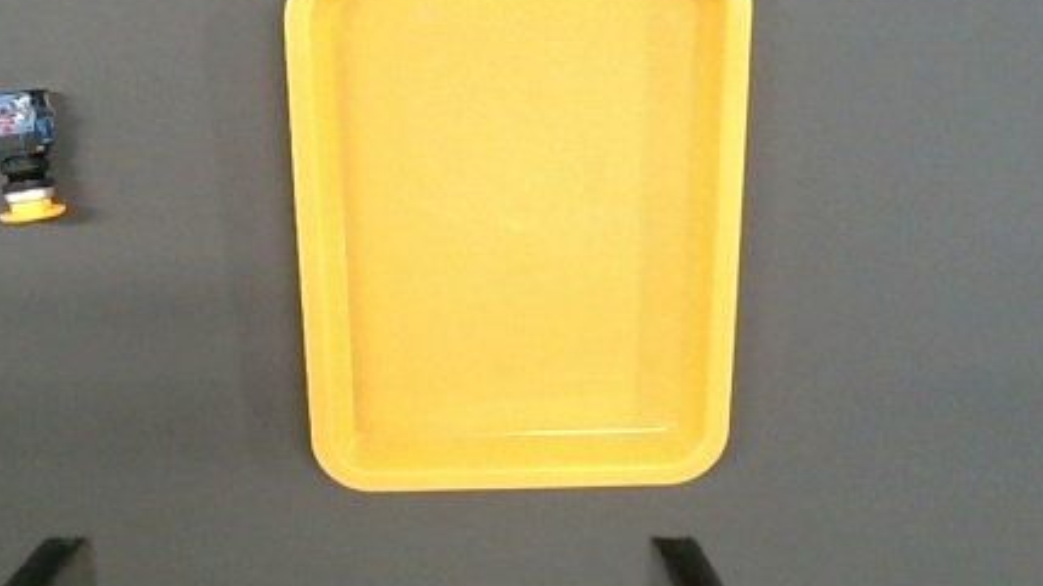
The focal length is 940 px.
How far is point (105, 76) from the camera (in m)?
0.577
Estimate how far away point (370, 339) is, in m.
0.612
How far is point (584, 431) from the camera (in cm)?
62.6
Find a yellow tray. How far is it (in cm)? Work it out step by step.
Pixel: (519, 120)
Edges: (296, 224), (739, 213)
Span in the image = sqrt((739 - 296)^2 + (224 - 213)^2) = 443 px
Physical span: about 26.4 cm
Distance = focal length * physical span / span in the image = 940 * 26.4 / 443 = 56.0 cm
